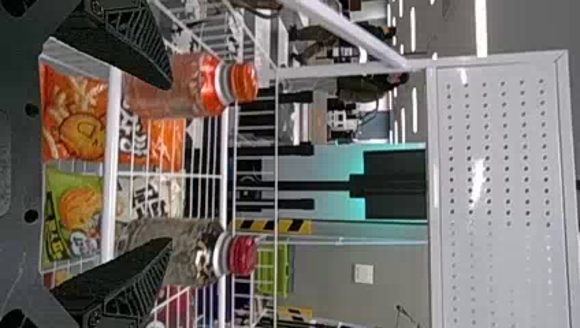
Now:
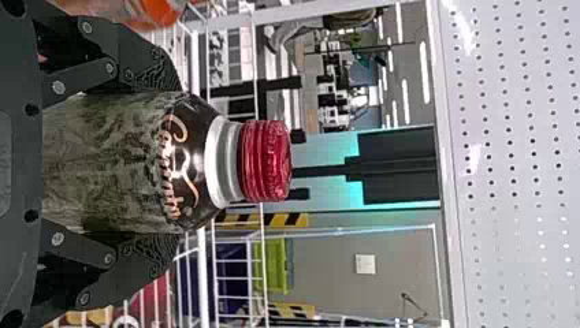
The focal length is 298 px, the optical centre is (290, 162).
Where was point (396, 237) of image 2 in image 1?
[394, 249]
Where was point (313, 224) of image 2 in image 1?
[316, 232]
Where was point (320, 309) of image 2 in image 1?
[319, 315]
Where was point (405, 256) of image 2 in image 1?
[403, 268]
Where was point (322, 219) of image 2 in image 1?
[324, 227]
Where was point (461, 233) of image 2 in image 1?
[442, 274]
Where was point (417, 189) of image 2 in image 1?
[417, 209]
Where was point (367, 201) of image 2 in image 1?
[368, 215]
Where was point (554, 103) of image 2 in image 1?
[526, 172]
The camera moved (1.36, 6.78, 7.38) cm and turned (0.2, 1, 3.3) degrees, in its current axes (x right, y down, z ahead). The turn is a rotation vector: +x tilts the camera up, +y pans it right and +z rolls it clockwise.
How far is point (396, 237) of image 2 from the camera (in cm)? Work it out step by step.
In image 1: (394, 249)
Lens distortion: small
With the camera's turn undone = (394, 249) rotated by (-0.2, -1, -3.3) degrees = (393, 244)
Parallax in y = 244 - 237 = 7 px, too small to triangulate
Depth ≈ 189.3 cm
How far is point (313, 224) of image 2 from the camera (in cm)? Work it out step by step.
In image 1: (316, 232)
Lens distortion: small
With the camera's turn undone = (316, 232) rotated by (-0.2, -1, -3.3) degrees = (315, 232)
Parallax in y = 232 - 224 = 8 px, too small to triangulate
Depth ≈ 205.2 cm
